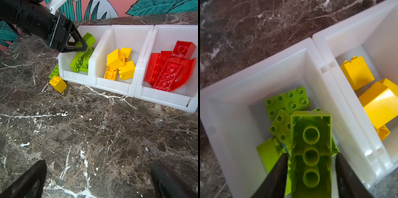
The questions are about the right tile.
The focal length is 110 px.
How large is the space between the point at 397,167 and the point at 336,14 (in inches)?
10.69

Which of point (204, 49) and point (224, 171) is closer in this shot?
point (224, 171)

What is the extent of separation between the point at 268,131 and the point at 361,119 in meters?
0.133

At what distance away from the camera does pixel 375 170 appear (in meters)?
0.095

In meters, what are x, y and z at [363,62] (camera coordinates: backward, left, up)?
(-0.152, -0.095, 0.050)

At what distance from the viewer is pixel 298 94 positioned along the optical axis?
171 millimetres

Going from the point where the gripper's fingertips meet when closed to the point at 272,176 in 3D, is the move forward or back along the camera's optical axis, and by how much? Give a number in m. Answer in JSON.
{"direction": "back", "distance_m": 0.024}

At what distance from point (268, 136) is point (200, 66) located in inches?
5.95

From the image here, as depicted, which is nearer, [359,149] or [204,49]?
[359,149]

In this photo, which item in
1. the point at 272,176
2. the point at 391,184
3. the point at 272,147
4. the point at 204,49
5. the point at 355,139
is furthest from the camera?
the point at 204,49

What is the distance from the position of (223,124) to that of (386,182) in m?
0.236

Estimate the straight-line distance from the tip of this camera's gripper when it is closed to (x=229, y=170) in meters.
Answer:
0.066

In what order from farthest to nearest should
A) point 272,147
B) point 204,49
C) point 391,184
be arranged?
point 204,49
point 391,184
point 272,147

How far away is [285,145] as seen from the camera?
0.147m

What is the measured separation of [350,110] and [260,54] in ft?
0.547

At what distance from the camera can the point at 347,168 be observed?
0.072 metres

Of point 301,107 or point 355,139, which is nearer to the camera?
point 355,139

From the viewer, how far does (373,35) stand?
0.160 metres

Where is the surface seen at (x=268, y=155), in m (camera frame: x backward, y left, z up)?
(-0.141, 0.036, -0.064)

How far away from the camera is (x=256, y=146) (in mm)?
147

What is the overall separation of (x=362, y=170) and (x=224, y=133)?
0.142 meters

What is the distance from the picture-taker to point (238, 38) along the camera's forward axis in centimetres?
19.8

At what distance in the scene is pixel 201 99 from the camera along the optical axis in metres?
0.107

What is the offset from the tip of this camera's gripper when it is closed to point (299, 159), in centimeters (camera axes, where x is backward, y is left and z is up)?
(0.8, 0.8, 0.5)

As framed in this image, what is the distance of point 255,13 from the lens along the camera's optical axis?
204 millimetres

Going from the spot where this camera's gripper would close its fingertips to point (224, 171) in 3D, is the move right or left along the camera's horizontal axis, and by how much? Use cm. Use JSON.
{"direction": "left", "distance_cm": 6.9}

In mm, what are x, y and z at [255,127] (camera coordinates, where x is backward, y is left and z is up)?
(-175, 63, -39)
